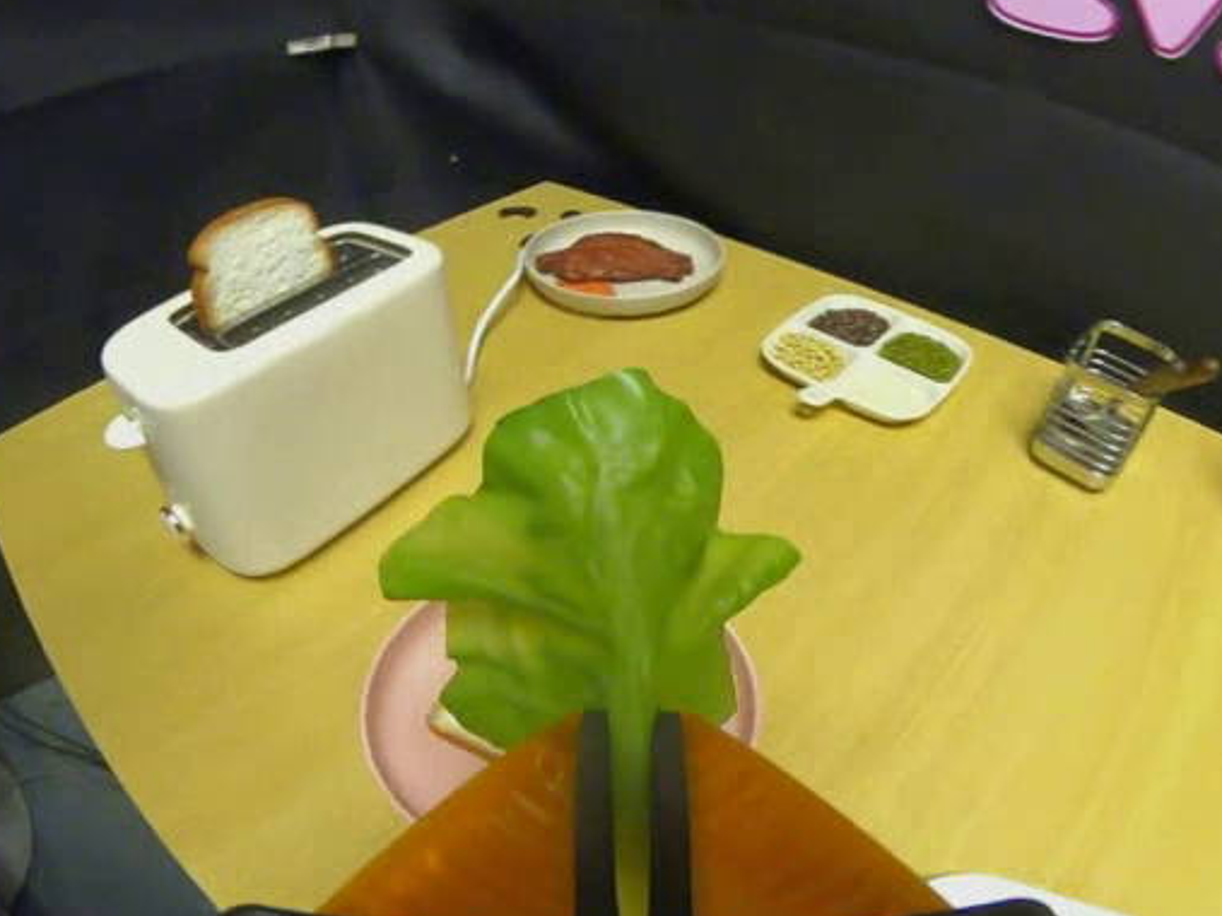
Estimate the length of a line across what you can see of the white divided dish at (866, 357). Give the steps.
True span ~ 16.0 cm
Edges: (771, 335), (955, 382)
Span in the image = sqrt((955 - 771)**2 + (382 - 335)**2) = 190 px
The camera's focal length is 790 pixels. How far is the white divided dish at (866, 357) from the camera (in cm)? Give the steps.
Distance = focal length * true span / span in the image = 790 * 16.0 / 190 = 66.5 cm
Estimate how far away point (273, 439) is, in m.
0.402
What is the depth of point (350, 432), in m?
0.450
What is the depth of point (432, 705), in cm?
35.5
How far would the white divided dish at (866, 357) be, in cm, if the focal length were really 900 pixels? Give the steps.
Distance = focal length * true span / span in the image = 900 * 16.0 / 190 = 75.8 cm
